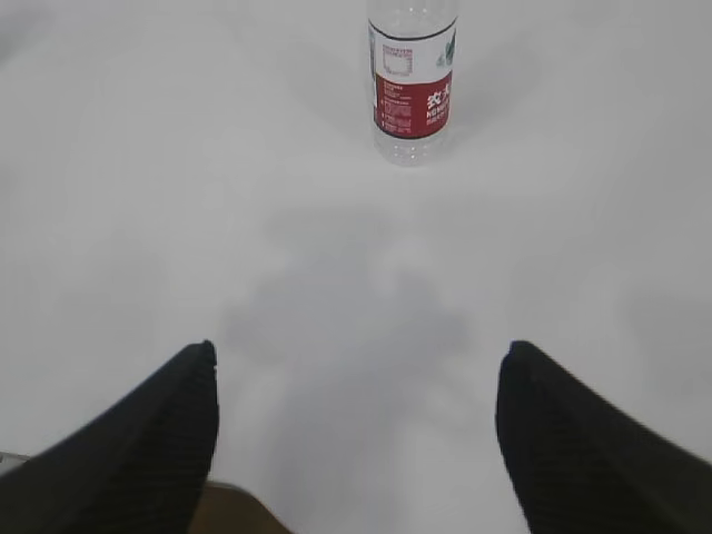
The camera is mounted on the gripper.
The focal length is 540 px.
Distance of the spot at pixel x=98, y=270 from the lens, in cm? Roughly 43.7 cm.
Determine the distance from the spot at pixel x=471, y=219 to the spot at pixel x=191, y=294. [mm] Roughly 225 mm.
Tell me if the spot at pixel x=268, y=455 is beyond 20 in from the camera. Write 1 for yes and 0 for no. 0
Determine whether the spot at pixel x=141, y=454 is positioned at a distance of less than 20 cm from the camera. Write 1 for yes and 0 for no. 1
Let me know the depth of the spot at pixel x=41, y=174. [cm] It's about 50.3 cm away.
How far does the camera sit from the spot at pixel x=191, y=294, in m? Looks like 0.417 m.
